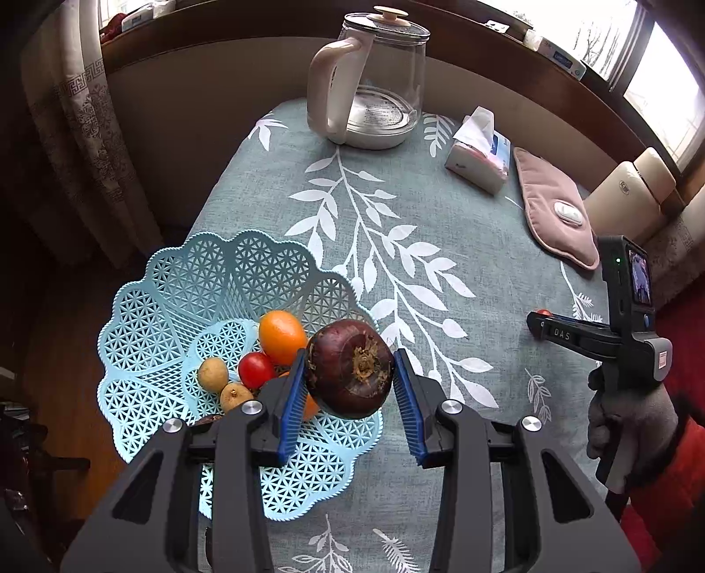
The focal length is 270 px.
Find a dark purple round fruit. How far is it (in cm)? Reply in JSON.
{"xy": [350, 378], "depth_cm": 10.0}
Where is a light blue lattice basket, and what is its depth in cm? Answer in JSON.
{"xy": [176, 282], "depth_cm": 19.1}
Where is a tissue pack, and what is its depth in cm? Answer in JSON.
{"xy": [477, 159], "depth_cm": 32.0}
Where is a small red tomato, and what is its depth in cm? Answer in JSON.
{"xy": [255, 370], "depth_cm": 18.6}
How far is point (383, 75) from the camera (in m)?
0.27
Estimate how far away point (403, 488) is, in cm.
18.5
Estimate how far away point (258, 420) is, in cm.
7.1
